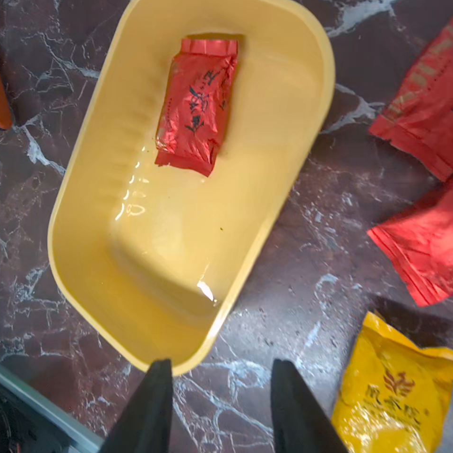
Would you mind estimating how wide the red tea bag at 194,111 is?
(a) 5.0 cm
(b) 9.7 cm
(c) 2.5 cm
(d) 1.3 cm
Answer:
(a) 5.0 cm
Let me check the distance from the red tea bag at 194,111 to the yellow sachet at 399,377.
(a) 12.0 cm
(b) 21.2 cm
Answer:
(b) 21.2 cm
